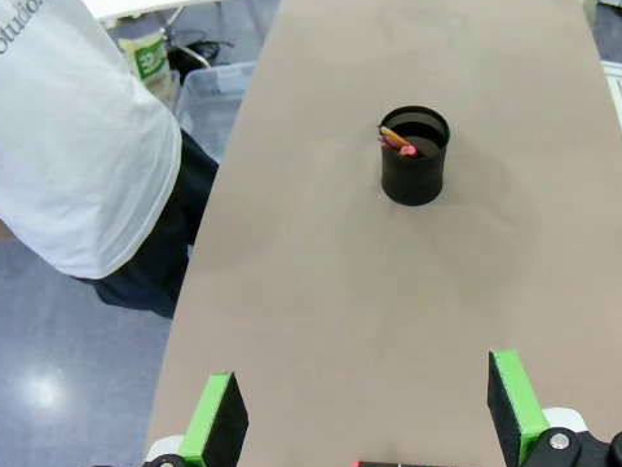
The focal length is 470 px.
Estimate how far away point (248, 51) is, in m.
2.184
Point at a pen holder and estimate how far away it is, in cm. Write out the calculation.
Location: (411, 179)
Edge pixels: (415, 106), (415, 205)
Size in pixels = 205 − 106 = 99 px
True size ≈ 12.3 cm
Distance from the camera = focal length × true size / size in pixels = 470 × 12.3 / 99 = 58.4 cm
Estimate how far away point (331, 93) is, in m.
0.701
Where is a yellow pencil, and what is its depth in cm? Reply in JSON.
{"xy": [383, 130], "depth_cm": 51.9}
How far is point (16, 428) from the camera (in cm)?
137.7
